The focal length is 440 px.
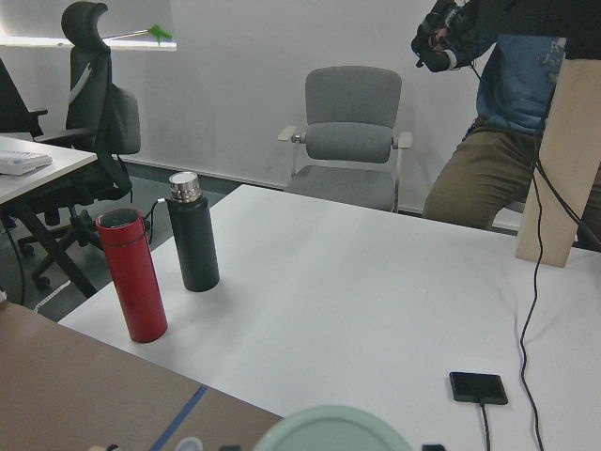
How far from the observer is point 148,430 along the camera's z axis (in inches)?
19.01

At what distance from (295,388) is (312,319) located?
0.482 ft

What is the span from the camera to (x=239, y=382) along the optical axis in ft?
2.171

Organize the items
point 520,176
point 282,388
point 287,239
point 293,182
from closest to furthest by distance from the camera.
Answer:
1. point 282,388
2. point 287,239
3. point 520,176
4. point 293,182

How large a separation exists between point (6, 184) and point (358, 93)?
1.433 metres

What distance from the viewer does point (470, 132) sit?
1263mm

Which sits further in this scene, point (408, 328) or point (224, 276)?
point (224, 276)

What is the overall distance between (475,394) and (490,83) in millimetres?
948

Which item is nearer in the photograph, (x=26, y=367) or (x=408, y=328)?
(x=26, y=367)

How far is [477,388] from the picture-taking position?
630 mm

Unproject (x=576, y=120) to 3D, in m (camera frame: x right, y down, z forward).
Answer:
(0.486, -0.188, 0.765)

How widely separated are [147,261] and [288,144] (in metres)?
1.927

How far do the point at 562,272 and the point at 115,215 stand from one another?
83.9 centimetres

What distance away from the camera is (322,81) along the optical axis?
2.022 m

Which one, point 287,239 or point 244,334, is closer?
point 244,334

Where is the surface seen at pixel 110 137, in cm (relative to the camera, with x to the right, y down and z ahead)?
(-91.0, -43.0, 208.5)

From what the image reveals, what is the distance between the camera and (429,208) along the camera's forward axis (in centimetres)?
110.5

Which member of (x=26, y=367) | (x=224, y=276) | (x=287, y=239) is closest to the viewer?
(x=26, y=367)

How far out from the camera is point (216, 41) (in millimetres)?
2400

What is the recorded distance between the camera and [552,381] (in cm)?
65.1

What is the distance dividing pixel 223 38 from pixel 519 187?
1830 mm

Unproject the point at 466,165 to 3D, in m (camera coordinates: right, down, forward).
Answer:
(0.431, -0.160, 1.134)

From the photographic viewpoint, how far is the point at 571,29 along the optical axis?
709 millimetres
